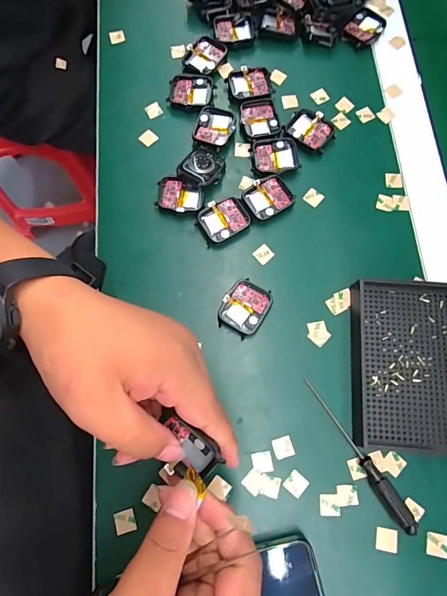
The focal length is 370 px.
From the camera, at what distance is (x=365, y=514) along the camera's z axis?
0.952ft

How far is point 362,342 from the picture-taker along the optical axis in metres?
0.314

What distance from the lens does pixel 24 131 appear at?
666mm

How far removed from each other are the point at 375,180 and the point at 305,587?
349 mm

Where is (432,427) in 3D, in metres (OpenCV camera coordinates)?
(0.165, 0.102, 0.296)

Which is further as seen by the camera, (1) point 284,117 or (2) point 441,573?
(1) point 284,117

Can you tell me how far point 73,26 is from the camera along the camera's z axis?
0.637 m

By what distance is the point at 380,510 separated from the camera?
0.952 ft

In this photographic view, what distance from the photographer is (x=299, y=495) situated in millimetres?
293

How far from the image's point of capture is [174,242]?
35.2cm

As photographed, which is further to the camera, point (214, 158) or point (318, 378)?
point (214, 158)

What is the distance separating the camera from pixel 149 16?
1.372ft

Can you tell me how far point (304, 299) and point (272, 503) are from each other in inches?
6.66

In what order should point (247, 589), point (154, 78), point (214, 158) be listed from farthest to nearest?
1. point (154, 78)
2. point (214, 158)
3. point (247, 589)

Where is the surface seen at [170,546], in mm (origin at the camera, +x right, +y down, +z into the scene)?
(-27, 128, 190)

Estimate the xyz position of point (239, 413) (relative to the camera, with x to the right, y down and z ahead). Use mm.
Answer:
(13, 96, 309)

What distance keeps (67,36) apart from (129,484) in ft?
2.273

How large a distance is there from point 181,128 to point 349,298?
0.777 feet

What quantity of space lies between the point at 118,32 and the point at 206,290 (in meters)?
0.312

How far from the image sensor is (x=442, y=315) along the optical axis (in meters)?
0.318

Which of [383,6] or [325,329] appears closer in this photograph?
[325,329]

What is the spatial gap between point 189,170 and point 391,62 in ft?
0.846

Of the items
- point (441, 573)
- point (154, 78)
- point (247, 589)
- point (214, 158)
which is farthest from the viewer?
point (154, 78)
